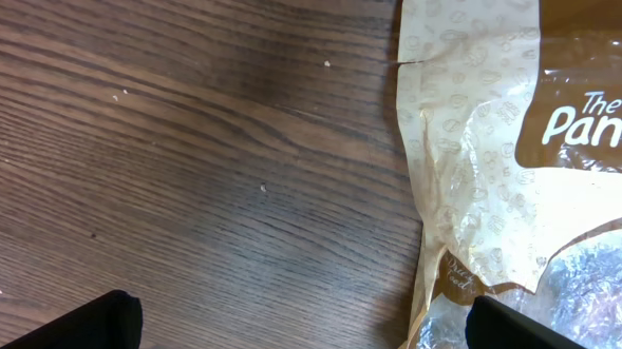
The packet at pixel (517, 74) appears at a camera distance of 11.1 cm.
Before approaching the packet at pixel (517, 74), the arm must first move 7.3 cm to the right and 5.8 cm up.
